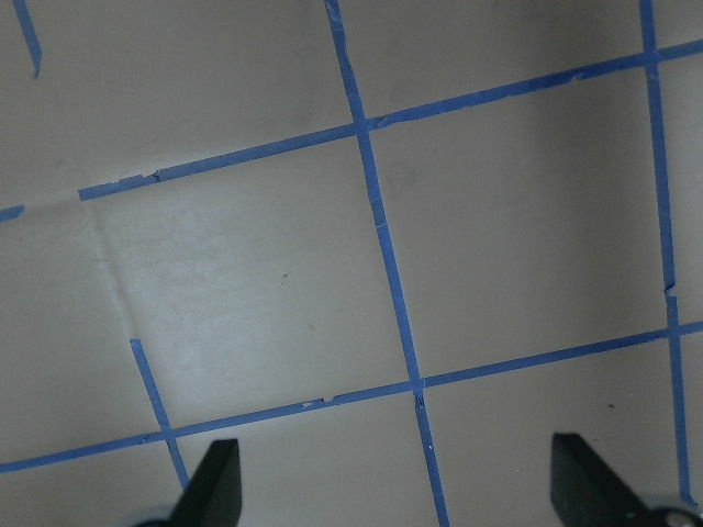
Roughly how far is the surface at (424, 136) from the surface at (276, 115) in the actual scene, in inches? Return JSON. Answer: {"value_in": 4.9}
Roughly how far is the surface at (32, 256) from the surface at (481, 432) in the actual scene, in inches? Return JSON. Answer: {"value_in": 17.5}
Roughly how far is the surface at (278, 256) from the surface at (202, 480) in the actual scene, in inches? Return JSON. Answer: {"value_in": 13.2}
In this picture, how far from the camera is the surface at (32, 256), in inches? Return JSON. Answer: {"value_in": 17.9}
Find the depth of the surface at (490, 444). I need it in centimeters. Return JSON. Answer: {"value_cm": 49.2}
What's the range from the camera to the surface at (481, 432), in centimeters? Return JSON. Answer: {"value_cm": 48.9}
